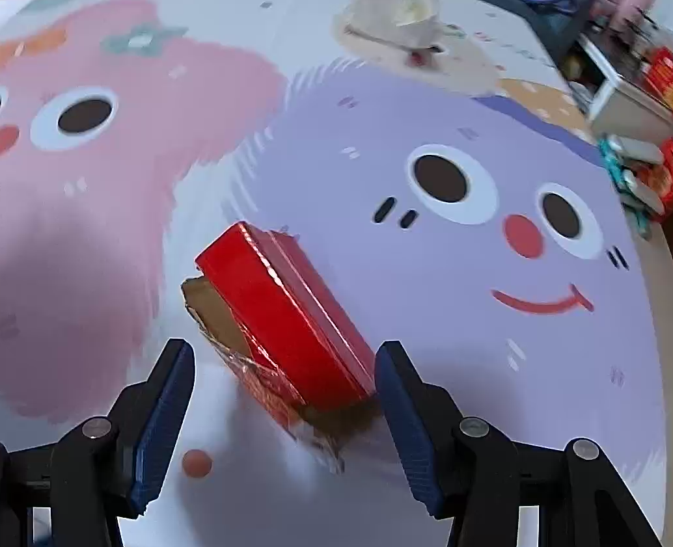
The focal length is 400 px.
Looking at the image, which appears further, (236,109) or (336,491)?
(236,109)

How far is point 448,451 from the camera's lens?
2.96 inches

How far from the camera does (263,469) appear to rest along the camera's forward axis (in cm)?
15.2

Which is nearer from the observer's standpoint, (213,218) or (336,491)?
(336,491)

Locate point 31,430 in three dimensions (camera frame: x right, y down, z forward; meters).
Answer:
(-0.134, 0.075, 0.131)

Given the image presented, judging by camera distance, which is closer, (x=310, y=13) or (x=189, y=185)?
(x=189, y=185)

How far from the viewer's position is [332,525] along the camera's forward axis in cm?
14.7

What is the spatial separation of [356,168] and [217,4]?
0.25 metres

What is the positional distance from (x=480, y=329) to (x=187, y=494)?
6.47 inches

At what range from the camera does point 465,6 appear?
445 millimetres

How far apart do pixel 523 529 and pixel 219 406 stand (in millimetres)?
167

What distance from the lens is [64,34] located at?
26.5 centimetres

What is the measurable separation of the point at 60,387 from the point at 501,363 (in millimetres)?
219

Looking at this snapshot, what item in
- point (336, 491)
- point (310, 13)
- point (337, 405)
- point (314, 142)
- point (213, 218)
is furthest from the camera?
point (310, 13)

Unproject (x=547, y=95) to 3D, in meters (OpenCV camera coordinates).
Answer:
(0.236, -0.187, 0.360)

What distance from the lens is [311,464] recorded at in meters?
0.16

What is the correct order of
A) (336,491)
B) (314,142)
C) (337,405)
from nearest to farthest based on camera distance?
(337,405) → (336,491) → (314,142)

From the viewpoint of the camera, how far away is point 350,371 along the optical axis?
0.13 metres

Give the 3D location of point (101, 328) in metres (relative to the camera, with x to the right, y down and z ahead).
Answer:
(-0.109, 0.027, 0.162)

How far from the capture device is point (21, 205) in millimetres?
180

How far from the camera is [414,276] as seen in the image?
8.34 inches

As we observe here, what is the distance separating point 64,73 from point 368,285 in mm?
290

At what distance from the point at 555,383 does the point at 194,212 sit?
22.5 centimetres
